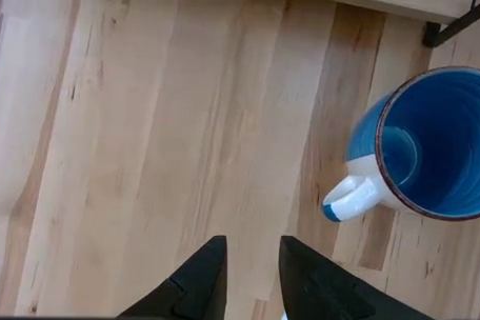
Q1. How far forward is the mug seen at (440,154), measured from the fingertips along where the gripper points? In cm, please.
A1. 15.4 centimetres

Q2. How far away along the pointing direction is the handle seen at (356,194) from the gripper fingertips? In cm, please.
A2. 10.4 centimetres

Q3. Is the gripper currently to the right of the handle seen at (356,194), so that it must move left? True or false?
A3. false

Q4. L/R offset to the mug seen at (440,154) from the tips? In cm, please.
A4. right by 15.1 centimetres

